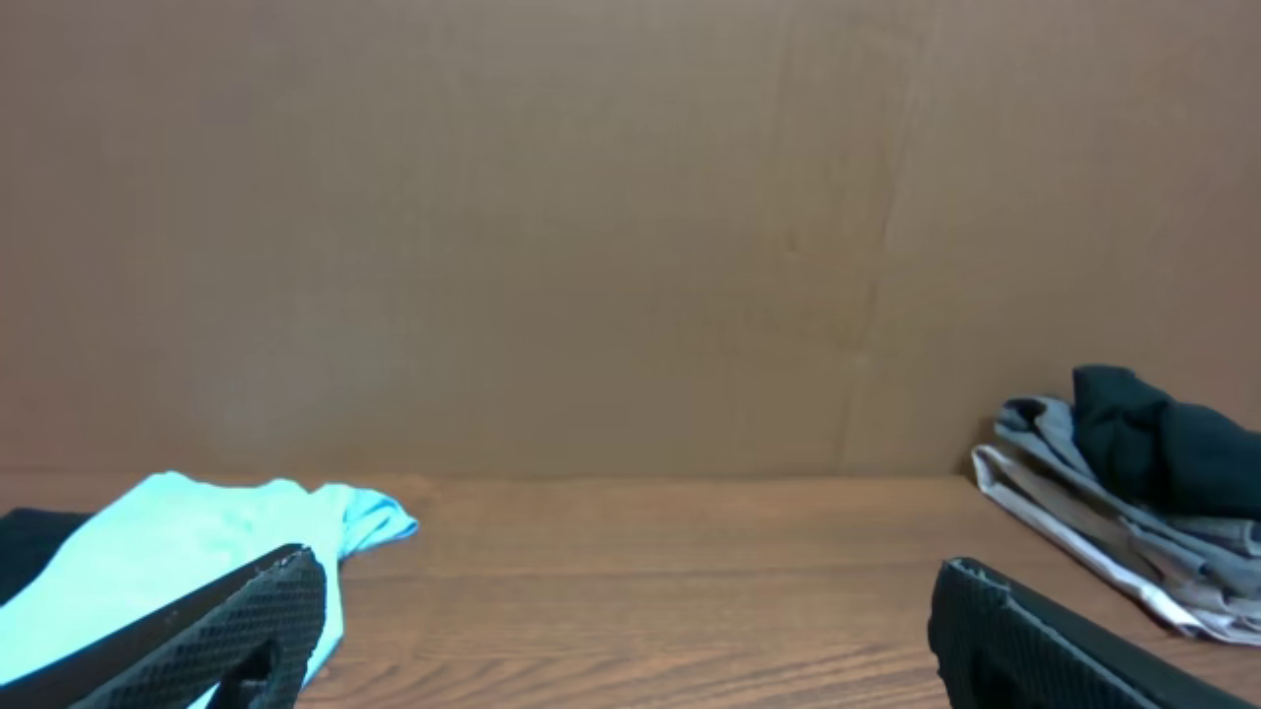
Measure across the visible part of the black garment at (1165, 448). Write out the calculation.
Actual size ≈ 8.8 cm
Edges: (1140, 501), (1186, 404)
Size in pixels = √((1186 − 1140)² + (501 − 404)²) = 107 px
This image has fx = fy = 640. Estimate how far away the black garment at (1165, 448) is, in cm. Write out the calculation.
Distance = focal length × actual size ÷ size in pixels = 640 × 8.8 ÷ 107 = 52.6 cm
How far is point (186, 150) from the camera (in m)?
0.498
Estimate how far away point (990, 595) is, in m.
0.082
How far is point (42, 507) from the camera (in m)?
0.518
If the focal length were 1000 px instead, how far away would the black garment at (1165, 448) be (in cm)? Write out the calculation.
Distance = focal length × actual size ÷ size in pixels = 1000 × 8.8 ÷ 107 = 82.2 cm
